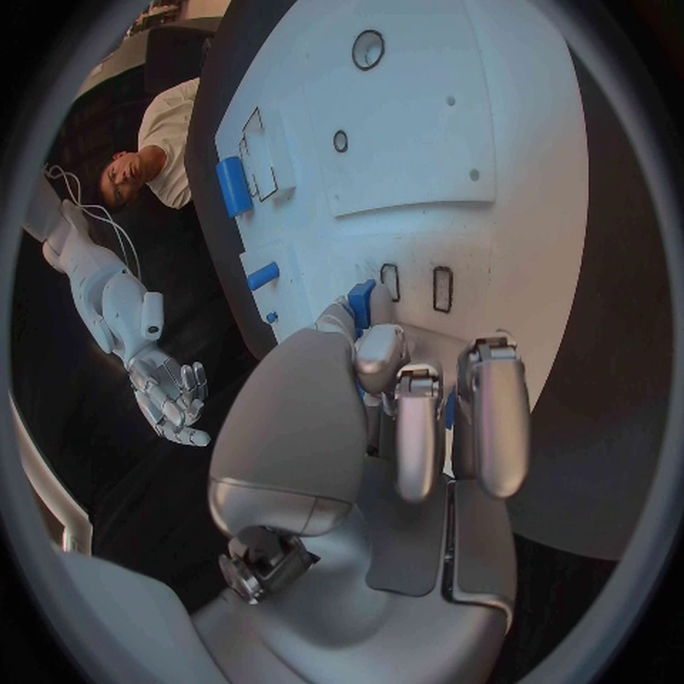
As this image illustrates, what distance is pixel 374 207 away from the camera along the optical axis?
0.366 feet

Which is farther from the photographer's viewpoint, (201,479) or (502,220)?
(201,479)

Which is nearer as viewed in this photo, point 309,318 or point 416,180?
point 416,180

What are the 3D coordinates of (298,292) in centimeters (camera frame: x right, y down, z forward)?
(-5.4, -4.6, 22.0)

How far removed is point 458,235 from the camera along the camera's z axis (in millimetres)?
88

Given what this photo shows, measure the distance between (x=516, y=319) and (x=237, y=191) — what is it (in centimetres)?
28.8

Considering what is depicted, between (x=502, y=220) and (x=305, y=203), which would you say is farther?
(x=305, y=203)

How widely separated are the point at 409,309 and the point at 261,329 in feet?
1.323

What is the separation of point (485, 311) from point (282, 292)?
0.219 m

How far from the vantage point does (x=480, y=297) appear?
9.5cm

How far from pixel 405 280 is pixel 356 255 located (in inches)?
1.62

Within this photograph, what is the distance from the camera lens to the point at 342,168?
0.365 feet

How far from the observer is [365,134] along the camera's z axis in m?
0.090

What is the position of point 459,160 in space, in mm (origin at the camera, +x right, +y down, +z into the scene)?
(55, -70, 68)

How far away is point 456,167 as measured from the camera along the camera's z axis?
70mm

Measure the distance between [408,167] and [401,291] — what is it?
0.065m

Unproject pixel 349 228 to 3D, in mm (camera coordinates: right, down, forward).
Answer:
(4, -70, 140)

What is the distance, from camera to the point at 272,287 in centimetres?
25.1

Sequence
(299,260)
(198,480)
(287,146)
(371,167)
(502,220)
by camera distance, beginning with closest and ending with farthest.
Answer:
(502,220) → (371,167) → (287,146) → (299,260) → (198,480)

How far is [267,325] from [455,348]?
0.375 m

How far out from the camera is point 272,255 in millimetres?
217

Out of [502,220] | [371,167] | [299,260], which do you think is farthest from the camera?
[299,260]

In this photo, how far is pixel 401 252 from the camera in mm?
116
